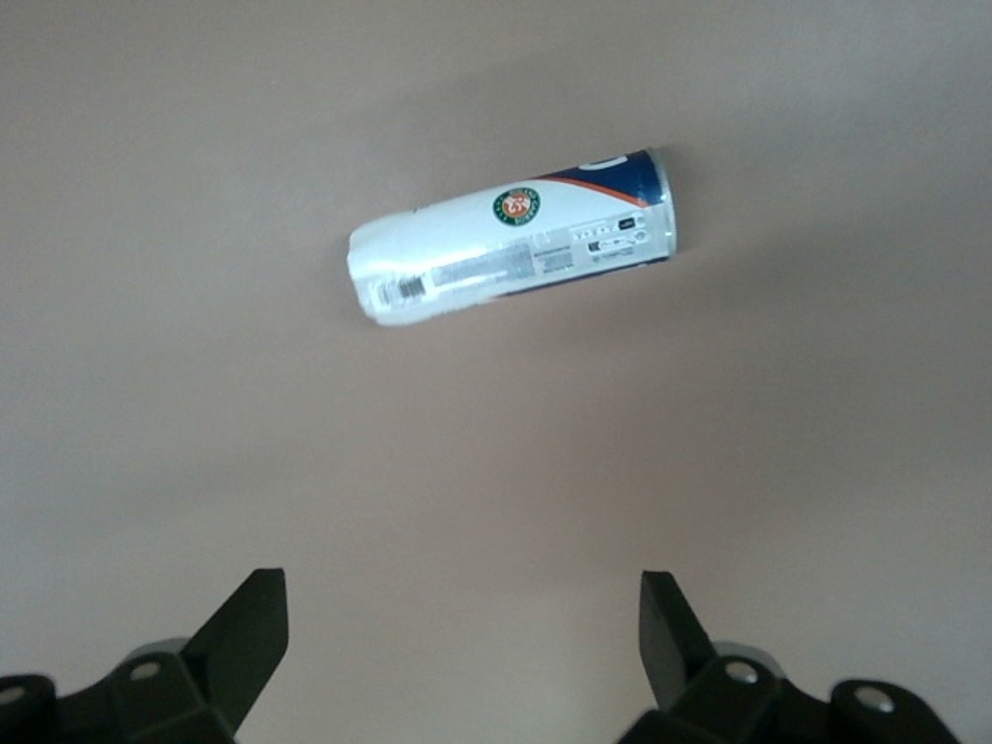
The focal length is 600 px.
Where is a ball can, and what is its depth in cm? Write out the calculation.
Location: (512, 256)
Endpoints: (352, 281), (673, 200)
Size in pixels = sqrt((673 - 352)^2 + (281 - 200)^2) = 331 px
Real size ≈ 21.0 cm
Distance from the camera = focal length * real size / size in pixels = 600 * 21.0 / 331 = 38.1 cm
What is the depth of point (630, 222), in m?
0.370
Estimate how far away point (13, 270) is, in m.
0.471
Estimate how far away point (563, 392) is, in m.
0.483
